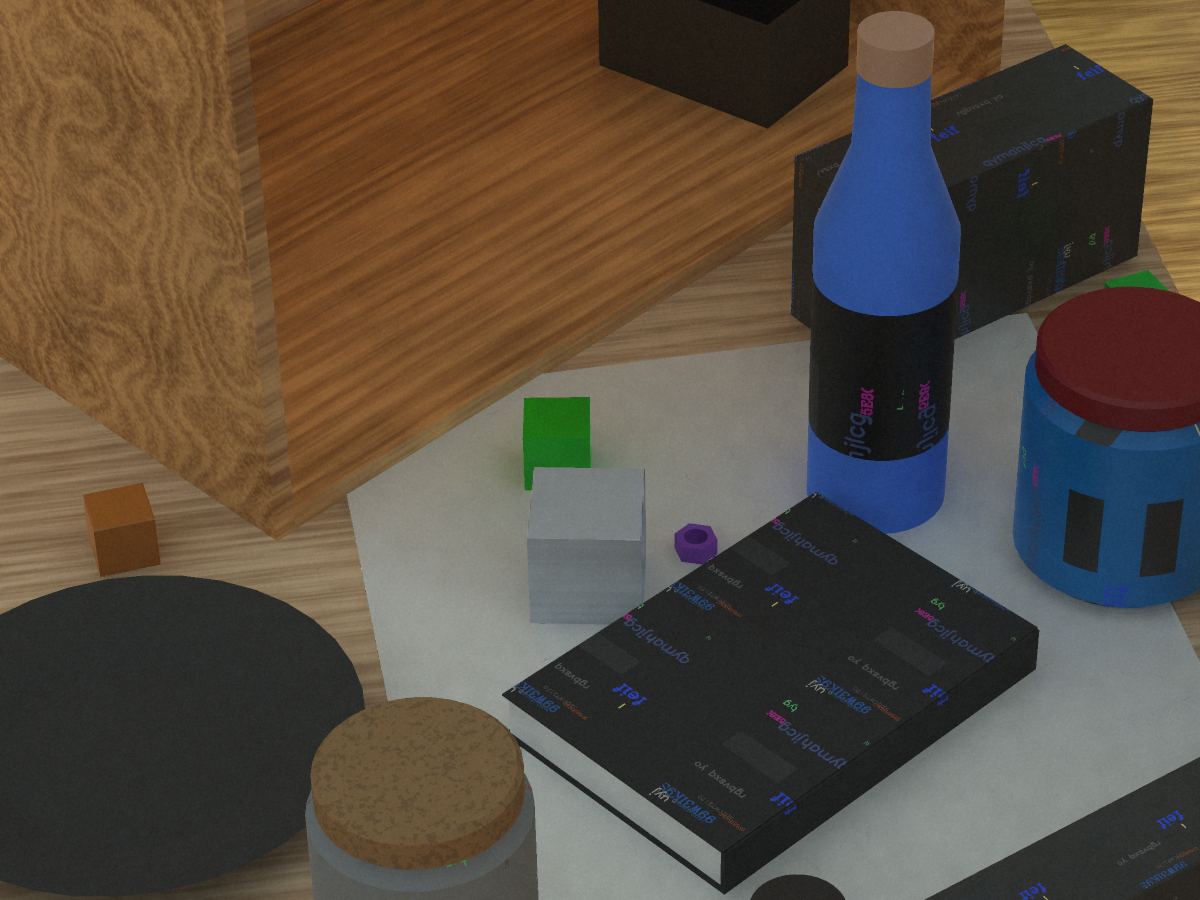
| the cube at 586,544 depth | 1.33 m |
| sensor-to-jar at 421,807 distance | 1.07 m |
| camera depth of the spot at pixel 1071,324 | 1.33 m |
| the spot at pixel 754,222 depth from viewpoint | 1.57 m |
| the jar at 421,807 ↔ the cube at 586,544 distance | 0.28 m |
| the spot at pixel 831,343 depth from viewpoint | 1.35 m |
